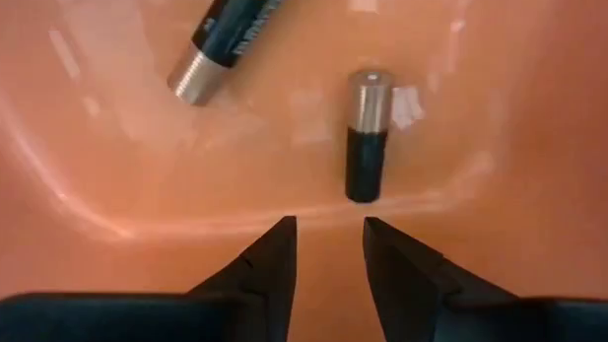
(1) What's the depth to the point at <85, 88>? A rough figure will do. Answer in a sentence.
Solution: Looking through the camera, the point at <85, 88> is about 0.12 m away.
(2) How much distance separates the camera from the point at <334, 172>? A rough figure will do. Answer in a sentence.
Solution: Measured from the camera, the point at <334, 172> is 0.15 m away.
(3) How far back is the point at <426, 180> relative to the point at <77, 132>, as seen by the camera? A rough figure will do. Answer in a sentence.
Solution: With the point at <77, 132> set to zero depth, the point at <426, 180> sits at 0.02 m.
